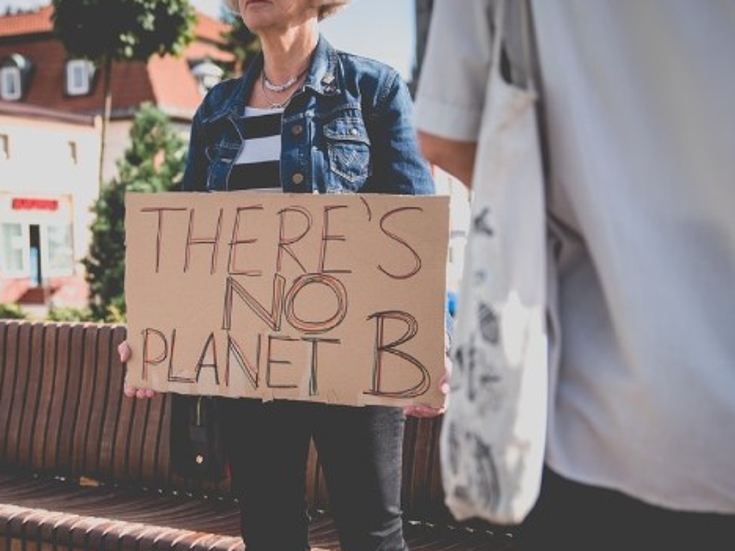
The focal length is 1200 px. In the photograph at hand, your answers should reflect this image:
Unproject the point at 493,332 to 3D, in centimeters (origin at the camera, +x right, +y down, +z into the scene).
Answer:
(14, 6, 133)

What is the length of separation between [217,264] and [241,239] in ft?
0.30

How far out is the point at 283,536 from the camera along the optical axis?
271 centimetres

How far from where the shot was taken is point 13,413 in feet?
14.3

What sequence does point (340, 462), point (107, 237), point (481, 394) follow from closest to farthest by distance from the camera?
point (481, 394) → point (340, 462) → point (107, 237)

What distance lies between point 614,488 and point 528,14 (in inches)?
21.8

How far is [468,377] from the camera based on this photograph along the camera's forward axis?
1355 mm

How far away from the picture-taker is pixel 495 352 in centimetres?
132

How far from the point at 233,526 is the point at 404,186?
128 cm

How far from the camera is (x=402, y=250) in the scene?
2594 millimetres

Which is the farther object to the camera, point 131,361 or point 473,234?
point 131,361

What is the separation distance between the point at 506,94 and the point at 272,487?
1500 millimetres

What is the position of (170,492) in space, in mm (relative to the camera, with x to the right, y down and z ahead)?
(-662, 730, 3983)

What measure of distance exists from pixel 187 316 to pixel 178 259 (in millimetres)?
134

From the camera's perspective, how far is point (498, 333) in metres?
1.32

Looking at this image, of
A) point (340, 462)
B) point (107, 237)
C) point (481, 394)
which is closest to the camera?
point (481, 394)

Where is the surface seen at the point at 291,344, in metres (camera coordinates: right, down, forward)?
(-0.17, 0.15, 2.63)

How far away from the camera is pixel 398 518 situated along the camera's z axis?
263 centimetres

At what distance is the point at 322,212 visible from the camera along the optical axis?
261 cm

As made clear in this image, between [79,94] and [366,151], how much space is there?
148 feet

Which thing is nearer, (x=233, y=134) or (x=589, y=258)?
(x=589, y=258)

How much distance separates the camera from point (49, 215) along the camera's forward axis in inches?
1442
